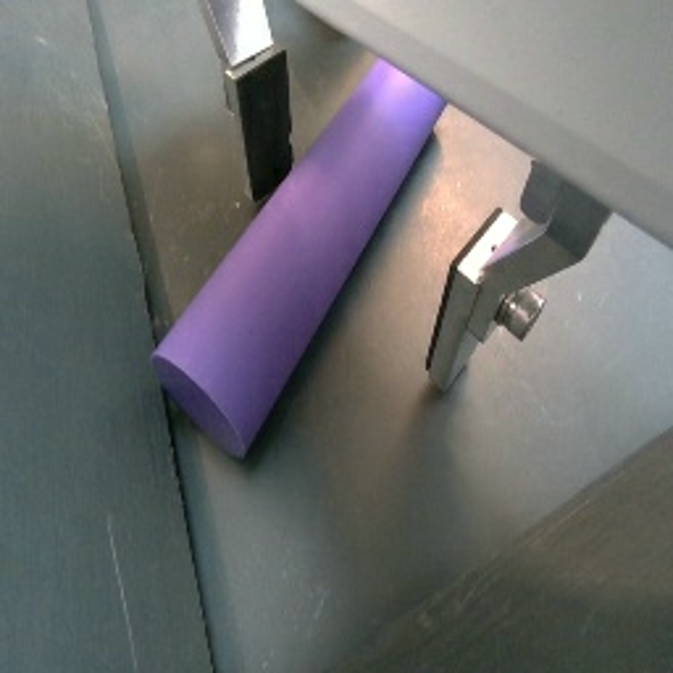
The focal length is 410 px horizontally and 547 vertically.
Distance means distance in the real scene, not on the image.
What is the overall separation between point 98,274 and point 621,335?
0.175 m

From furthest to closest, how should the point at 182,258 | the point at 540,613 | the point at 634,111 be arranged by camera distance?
the point at 182,258, the point at 540,613, the point at 634,111

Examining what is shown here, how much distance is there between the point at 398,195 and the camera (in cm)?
16.6

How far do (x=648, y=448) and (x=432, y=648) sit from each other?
0.270 ft

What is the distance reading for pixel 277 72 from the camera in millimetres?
153

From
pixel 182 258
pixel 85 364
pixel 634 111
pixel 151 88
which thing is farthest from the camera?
pixel 151 88

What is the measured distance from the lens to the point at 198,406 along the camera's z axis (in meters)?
0.111

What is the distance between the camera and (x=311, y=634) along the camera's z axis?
103 mm

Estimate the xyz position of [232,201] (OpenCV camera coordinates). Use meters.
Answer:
(-0.041, -0.043, 0.173)

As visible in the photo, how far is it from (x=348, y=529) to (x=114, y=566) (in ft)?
0.191

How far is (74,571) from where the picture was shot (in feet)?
0.272

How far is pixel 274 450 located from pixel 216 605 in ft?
0.114

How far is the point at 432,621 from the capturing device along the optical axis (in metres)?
0.093

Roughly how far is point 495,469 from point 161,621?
0.307 feet

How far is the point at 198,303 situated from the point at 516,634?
95mm

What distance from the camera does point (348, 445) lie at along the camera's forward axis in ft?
0.411

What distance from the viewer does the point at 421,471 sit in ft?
0.398

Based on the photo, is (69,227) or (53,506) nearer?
(53,506)

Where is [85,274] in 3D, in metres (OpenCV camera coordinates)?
(-0.075, -0.014, 0.125)

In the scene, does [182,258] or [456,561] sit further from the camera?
[182,258]

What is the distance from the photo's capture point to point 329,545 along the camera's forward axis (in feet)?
0.369

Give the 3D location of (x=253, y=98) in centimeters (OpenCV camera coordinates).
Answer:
(-2.8, -6.6, 15.0)

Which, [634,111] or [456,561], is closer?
[634,111]
